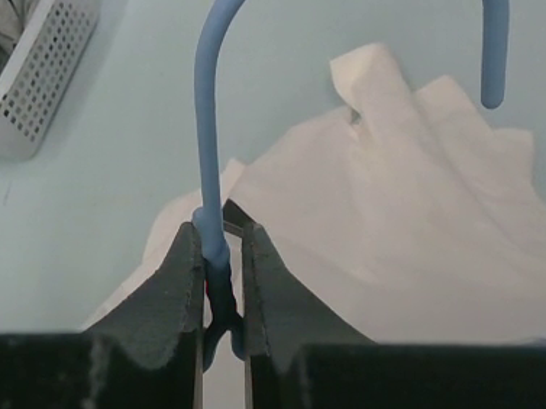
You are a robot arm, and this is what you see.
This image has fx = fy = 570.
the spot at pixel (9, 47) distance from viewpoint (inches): 19.6
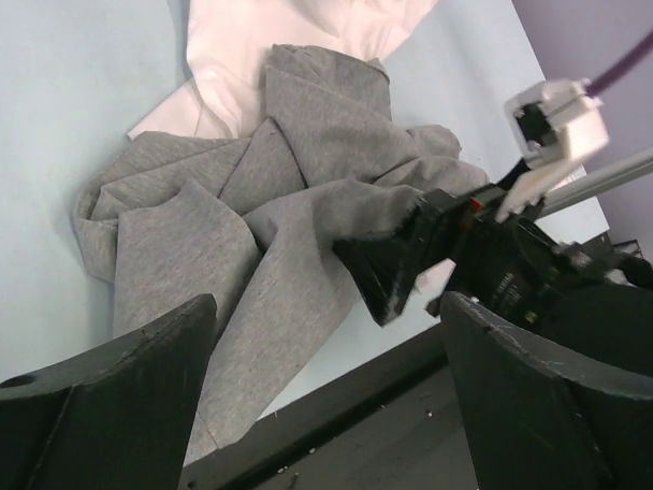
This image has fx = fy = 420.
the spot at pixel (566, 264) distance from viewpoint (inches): 9.0
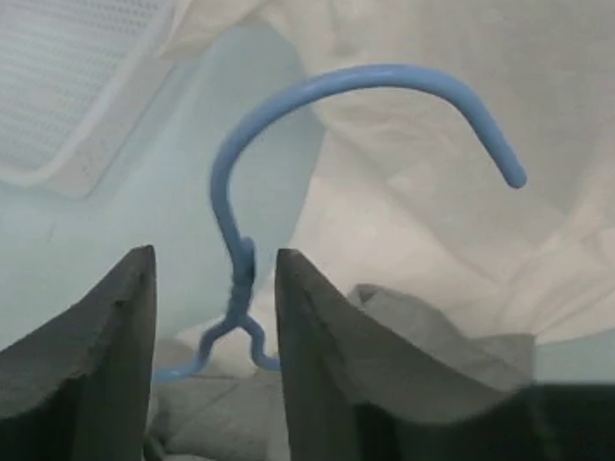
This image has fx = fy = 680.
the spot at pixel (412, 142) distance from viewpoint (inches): 18.2
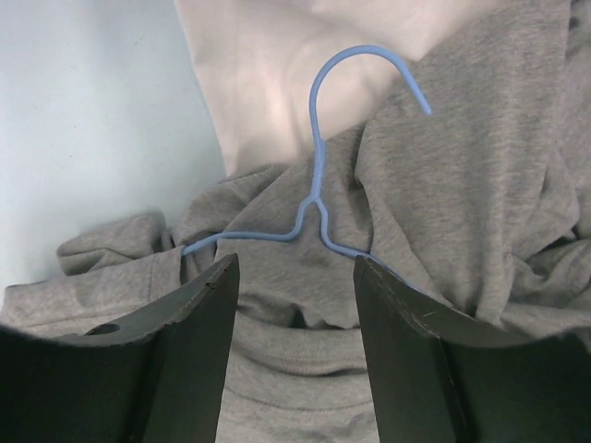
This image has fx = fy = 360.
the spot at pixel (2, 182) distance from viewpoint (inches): 10.9
